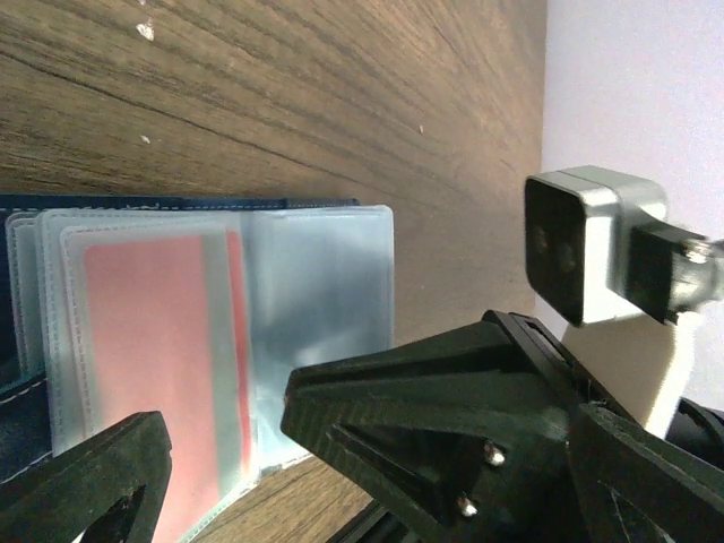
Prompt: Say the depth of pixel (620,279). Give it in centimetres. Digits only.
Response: 12.3

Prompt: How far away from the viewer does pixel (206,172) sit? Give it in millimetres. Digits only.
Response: 145

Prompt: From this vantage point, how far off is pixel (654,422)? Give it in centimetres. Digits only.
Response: 12.8

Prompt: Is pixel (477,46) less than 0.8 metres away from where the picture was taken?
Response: Yes.

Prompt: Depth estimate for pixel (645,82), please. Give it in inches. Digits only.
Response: 25.2

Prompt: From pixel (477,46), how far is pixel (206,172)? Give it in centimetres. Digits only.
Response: 32.4

